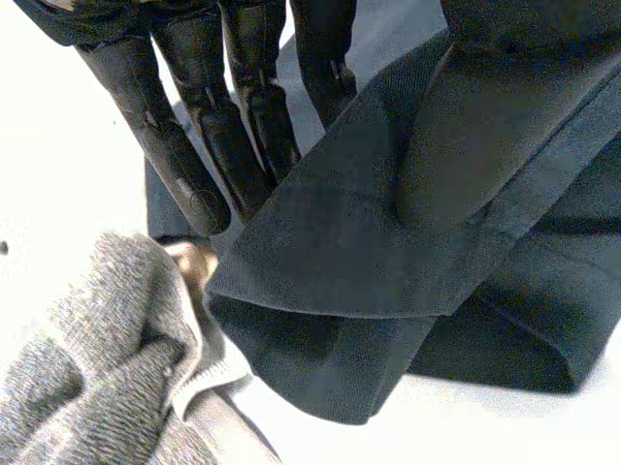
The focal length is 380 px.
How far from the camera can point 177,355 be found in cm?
22.5

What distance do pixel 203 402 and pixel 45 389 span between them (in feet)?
0.267

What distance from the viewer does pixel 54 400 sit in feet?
0.643

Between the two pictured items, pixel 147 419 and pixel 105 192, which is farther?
pixel 105 192

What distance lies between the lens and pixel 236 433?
191 mm

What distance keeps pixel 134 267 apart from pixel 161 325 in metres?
0.044

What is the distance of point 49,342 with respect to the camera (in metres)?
0.196

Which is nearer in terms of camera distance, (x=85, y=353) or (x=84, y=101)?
(x=85, y=353)

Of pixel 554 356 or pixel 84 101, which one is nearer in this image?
pixel 554 356

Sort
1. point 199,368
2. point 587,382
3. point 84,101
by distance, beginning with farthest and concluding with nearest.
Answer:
point 84,101, point 199,368, point 587,382

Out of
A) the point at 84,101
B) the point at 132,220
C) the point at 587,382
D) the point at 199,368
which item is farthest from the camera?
the point at 84,101

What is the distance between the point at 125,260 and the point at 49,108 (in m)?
0.424

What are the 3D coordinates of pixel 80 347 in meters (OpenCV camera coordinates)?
(-0.117, 0.057, 0.191)

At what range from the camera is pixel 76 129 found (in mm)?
512

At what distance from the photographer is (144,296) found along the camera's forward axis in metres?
0.204

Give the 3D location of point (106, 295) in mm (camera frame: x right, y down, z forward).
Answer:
(-104, 31, 191)

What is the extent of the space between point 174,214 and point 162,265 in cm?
10.8

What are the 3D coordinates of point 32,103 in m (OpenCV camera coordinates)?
(-0.354, -0.169, 0.479)

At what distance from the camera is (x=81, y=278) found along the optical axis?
190 millimetres

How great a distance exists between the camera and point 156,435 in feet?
0.629

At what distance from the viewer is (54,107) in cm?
49.2

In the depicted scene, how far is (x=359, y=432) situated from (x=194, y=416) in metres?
0.086
